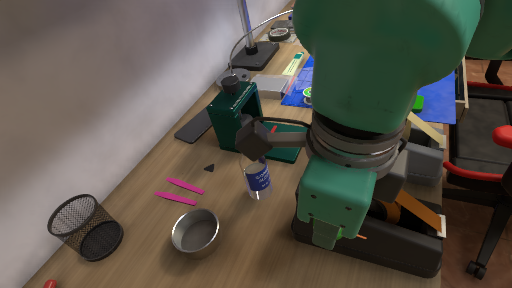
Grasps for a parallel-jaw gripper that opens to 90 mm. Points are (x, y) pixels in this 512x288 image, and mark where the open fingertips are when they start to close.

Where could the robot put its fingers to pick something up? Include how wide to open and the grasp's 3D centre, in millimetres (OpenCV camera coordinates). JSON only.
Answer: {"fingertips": [[179, 257], [226, 231]], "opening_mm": 90, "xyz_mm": [-92, 175, 493]}

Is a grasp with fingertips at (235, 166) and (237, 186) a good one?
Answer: No

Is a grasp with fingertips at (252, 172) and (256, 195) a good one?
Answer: Yes

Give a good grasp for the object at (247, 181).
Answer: [[237, 188], [280, 174]]

